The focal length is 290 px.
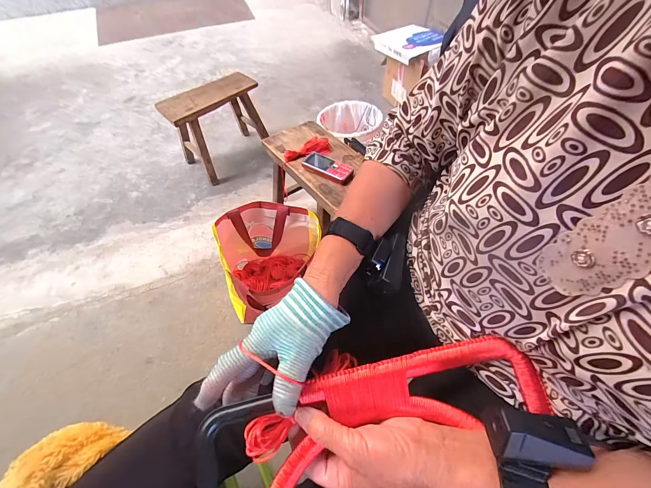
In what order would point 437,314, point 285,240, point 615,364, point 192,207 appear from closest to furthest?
1. point 615,364
2. point 437,314
3. point 285,240
4. point 192,207

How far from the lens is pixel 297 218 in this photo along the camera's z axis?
27.92 inches

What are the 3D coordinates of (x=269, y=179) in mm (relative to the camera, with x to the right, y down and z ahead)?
(-229, -262, 1183)

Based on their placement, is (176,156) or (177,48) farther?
(177,48)

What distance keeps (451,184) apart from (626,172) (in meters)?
0.120

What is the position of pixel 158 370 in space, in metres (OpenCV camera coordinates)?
(-0.435, 0.329, 0.759)

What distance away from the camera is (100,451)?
1.280ft

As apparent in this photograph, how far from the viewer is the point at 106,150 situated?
4.301 feet

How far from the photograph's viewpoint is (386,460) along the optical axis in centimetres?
23.5

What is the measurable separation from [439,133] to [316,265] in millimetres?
193

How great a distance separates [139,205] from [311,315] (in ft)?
3.666

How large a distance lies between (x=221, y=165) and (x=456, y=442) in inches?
49.56

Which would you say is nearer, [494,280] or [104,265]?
[494,280]

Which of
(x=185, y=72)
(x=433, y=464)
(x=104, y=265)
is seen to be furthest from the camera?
(x=185, y=72)

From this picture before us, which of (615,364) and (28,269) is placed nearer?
(615,364)

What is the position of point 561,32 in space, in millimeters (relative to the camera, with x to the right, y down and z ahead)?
(150, -135, 186)

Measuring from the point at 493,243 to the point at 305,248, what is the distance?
2.135 feet

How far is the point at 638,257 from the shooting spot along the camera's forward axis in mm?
168

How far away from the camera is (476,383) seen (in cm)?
31.6

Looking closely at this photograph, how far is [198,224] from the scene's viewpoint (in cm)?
105.0

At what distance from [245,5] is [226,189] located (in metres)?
1.609

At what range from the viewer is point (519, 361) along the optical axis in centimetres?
28.4

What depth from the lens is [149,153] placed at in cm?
127.8
